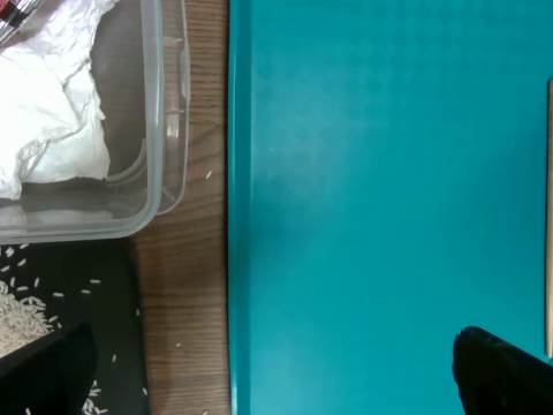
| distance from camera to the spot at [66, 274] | 26.3 centimeters |
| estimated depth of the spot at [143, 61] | 24.7 centimeters |
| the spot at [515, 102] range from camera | 29.5 centimeters |
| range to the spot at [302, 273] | 29.0 centimeters |
